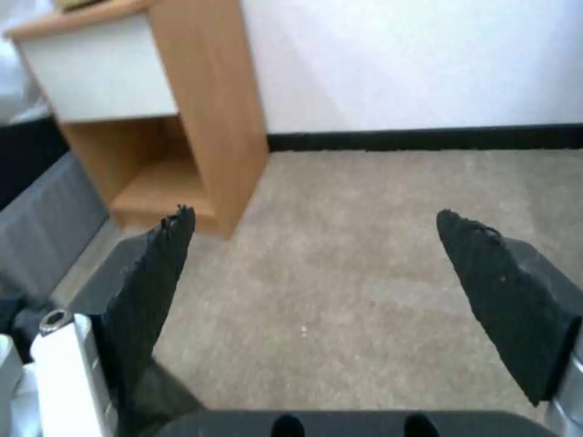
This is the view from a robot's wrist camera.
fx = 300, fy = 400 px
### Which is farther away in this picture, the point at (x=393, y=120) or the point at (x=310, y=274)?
point at (x=393, y=120)

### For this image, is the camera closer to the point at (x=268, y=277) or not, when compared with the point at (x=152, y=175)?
Yes

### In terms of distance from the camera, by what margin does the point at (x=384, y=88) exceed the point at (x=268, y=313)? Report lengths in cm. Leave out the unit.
17

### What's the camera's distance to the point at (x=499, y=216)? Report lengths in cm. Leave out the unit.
64

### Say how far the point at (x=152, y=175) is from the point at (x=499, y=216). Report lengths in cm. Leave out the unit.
93

